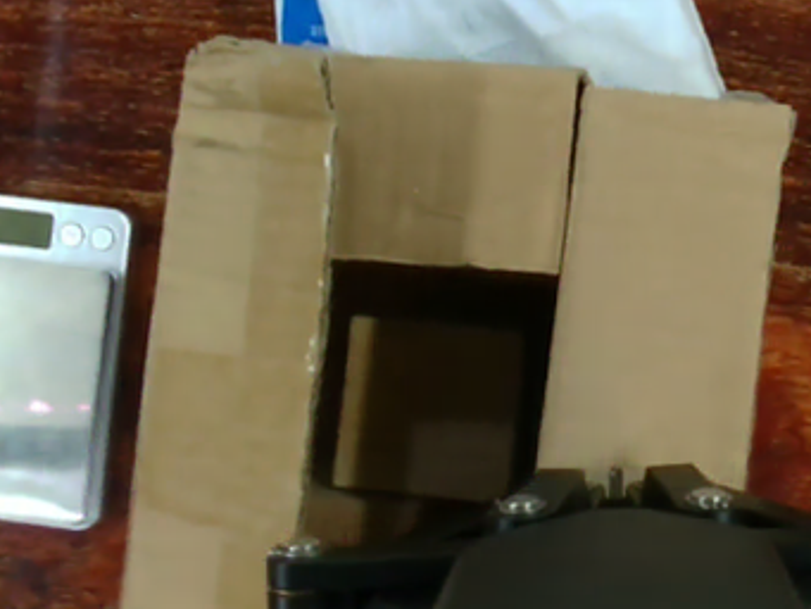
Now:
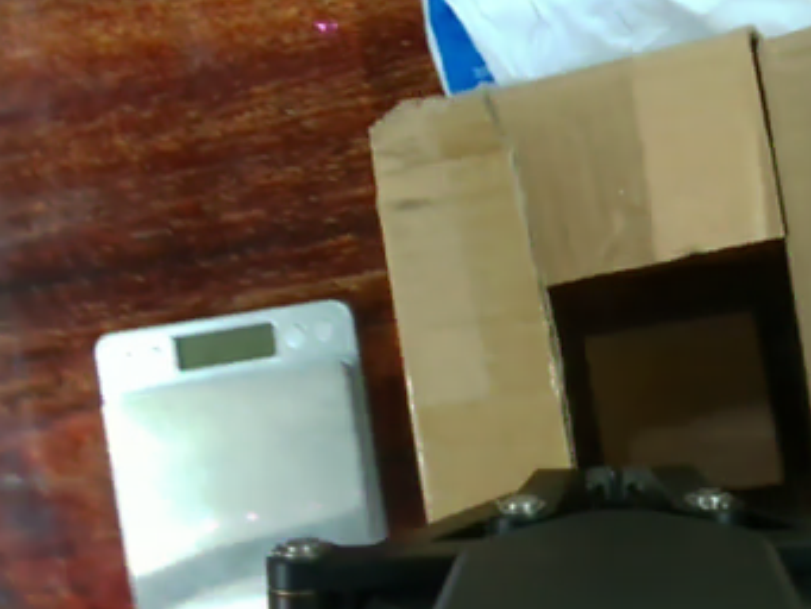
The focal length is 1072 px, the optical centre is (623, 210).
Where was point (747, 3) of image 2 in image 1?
[588, 39]
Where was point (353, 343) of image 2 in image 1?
[124, 258]
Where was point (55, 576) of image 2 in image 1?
out of view
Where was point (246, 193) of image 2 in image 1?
[68, 82]
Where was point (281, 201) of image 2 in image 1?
[102, 100]
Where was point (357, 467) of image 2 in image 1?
[97, 380]
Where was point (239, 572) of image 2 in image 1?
out of view
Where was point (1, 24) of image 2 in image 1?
out of view
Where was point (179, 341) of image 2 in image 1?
out of view
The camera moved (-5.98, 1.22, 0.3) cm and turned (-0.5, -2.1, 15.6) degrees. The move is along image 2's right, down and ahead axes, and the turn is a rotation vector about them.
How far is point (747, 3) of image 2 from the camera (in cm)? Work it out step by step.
In image 1: (588, 39)
Lens distortion: small
Without the rotation = (588, 39) rotated by (0.5, 2.1, -15.6) degrees = (581, 40)
Parallax in x = 581 − 747 = -166 px
Pixels from centre = 581 − 623 = -42 px
Depth = (focal length × move right − pixels from centre × move ahead) / parallax = (1072 × (-5.98) − (-42) × 0.3) / (-166) = (-6410.56 − (-12.6)) / (-166) = -6397.96 / (-166) = 38.5 cm
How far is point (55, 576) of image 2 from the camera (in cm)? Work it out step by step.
In image 1: out of view, so can't triangulate
Depth ≈ 45.3 cm
